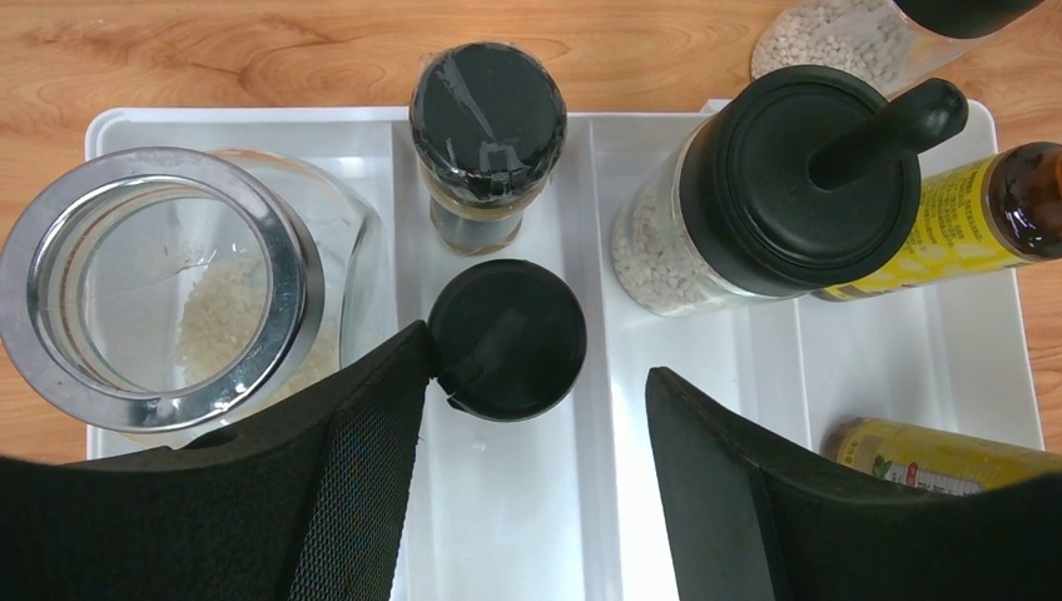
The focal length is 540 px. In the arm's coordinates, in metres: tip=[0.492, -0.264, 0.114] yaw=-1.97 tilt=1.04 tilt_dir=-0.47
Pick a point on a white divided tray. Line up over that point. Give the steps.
White divided tray: pixel (536, 518)
Going straight down, the gripper lands at: (537, 373)
Error right in the image ~ 0.012 m
Error up in the image ~ -0.060 m
Image right, in the arm's axes = (cos(yaw), sin(yaw)) = (cos(-1.97), sin(-1.97)) = (-0.389, -0.921)
Image up, in the arm's axes = (-sin(yaw), cos(yaw)) = (0.921, -0.389)
Move = error right * image right + error up * image up = 0.012 * (-0.389, -0.921) + (-0.060) * (0.921, -0.389) = (-0.060, 0.012) m
Goal = tip + move = (0.492, -0.264) + (-0.060, 0.012) = (0.432, -0.252) m
Length of the move = sqrt((-0.060)**2 + 0.012**2) = 0.061 m
Lined up before the move (within 0.02 m)? 0.061 >= 0.02, so no
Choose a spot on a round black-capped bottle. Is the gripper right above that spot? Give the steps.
Round black-capped bottle: pixel (489, 113)
Going straight down, the gripper lands at: (537, 373)
Error right in the image ~ -0.017 m
Error up in the image ~ 0.063 m
Image right, in the arm's axes = (cos(yaw), sin(yaw)) = (cos(-1.97), sin(-1.97)) = (-0.389, -0.921)
Image up, in the arm's axes = (-sin(yaw), cos(yaw)) = (0.921, -0.389)
Move = error right * image right + error up * image up = -0.017 * (-0.389, -0.921) + 0.063 * (0.921, -0.389) = (0.065, -0.009) m
Goal = tip + move = (0.492, -0.264) + (0.065, -0.009) = (0.557, -0.273) m
Length of the move = sqrt(0.065**2 + (-0.009)**2) = 0.066 m
Lined up (within 0.02 m)? 0.066 >= 0.02, so no
